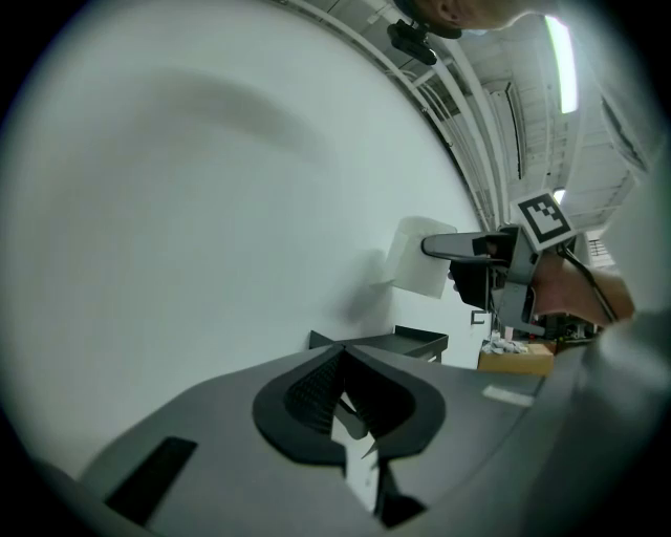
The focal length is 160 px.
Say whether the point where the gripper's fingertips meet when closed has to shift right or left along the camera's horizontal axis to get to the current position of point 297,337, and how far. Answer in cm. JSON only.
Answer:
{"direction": "left", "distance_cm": 5.9}

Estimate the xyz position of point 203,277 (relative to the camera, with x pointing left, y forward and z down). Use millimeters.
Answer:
(137, 135, 11)

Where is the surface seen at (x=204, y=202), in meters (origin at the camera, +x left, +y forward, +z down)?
(0.145, 0.138, -0.071)

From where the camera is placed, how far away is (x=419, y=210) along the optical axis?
1.442ft

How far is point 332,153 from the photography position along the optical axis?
26.3cm

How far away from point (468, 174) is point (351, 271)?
6.933 feet

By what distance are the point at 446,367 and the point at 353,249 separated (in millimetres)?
219

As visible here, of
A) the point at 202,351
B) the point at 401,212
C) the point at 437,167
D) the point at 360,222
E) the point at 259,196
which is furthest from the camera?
the point at 437,167

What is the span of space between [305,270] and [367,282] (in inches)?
4.67

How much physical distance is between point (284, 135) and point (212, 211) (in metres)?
0.17

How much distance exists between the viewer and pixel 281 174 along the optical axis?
19.8 centimetres

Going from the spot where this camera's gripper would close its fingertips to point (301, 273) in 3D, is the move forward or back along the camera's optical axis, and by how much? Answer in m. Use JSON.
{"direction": "forward", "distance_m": 0.093}

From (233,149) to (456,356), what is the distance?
96.9 centimetres

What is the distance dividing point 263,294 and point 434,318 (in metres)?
0.47

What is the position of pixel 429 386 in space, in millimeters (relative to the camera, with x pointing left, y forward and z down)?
(-38, 51, 49)

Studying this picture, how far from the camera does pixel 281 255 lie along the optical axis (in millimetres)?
189

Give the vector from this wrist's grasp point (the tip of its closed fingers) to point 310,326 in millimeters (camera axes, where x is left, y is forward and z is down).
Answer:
(43, 92, 26)

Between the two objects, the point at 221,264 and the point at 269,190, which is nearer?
the point at 221,264

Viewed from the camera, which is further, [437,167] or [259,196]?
[437,167]

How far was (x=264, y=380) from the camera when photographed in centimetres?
5.8

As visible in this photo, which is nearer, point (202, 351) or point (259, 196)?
point (202, 351)

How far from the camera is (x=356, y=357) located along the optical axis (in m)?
0.09

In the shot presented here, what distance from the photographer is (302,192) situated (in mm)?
216

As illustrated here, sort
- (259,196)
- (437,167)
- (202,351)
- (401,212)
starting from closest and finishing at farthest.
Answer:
(202,351)
(259,196)
(401,212)
(437,167)

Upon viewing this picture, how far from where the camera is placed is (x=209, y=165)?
5.47 inches

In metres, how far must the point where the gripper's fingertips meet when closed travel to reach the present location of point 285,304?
0.10

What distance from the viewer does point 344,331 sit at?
233 mm
